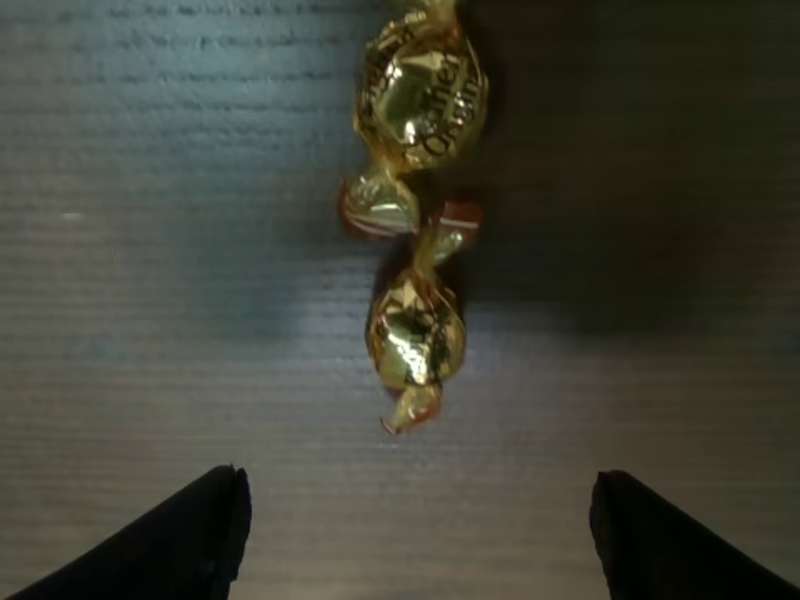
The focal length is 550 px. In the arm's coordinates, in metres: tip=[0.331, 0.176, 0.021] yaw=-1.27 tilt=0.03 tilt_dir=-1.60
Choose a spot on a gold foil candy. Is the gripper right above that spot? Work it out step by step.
Gold foil candy: pixel (417, 334)
Where the gripper would land: (427, 394)
Gap right in the image: about -0.002 m
Gap up in the image: about 0.016 m
Image right, in the arm's axes = (cos(yaw), sin(yaw)) = (cos(-1.27), sin(-1.27)) = (0.296, -0.955)
Image up, in the arm's axes = (-sin(yaw), cos(yaw)) = (0.955, 0.296)
Move = gap right * image right + gap up * image up = -0.002 * (0.296, -0.955) + 0.016 * (0.955, 0.296) = (0.015, 0.007) m
New position = tip + move = (0.331, 0.176) + (0.015, 0.007) = (0.346, 0.183) m
Length of the move = sqrt(0.015^2 + 0.007^2) = 0.017 m
Lined up (within 0.02 m)? 0.017 < 0.02, so yes
